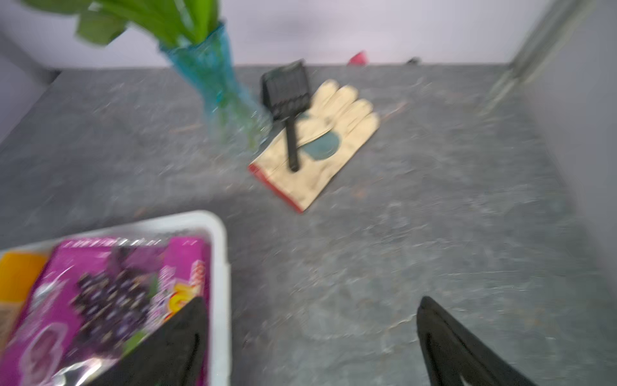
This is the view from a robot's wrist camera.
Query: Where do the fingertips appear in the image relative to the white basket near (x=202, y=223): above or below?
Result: Below.
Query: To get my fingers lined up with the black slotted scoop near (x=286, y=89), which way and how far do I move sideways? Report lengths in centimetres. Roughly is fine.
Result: 5 centimetres to the left.
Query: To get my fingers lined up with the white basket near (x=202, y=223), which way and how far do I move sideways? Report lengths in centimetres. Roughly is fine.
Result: 12 centimetres to the left.
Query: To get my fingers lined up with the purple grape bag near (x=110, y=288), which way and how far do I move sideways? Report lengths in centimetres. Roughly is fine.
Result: 20 centimetres to the left.
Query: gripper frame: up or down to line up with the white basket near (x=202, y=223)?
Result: Down.
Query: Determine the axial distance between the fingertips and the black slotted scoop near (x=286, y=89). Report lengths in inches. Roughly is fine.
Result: 16 inches.
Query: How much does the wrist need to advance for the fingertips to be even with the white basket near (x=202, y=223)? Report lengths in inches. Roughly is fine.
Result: 5 inches.
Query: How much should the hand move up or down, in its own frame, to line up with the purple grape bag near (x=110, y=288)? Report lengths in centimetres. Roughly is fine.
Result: 9 centimetres down.
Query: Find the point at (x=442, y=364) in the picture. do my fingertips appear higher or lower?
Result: Higher.
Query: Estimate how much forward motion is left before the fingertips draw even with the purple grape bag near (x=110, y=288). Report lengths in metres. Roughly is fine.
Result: 0.09 metres.
